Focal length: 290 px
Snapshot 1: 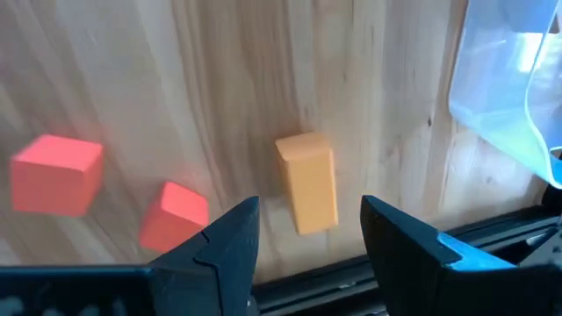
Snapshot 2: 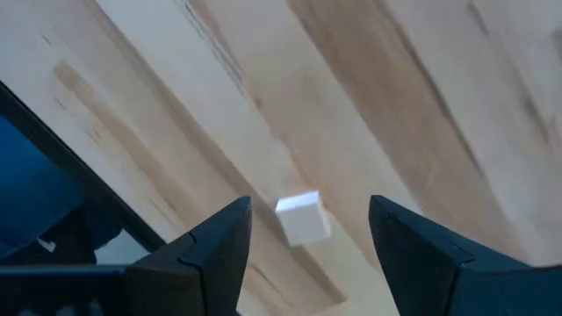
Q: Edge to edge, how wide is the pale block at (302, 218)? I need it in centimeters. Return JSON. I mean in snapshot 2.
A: {"answer_cm": 3.5}
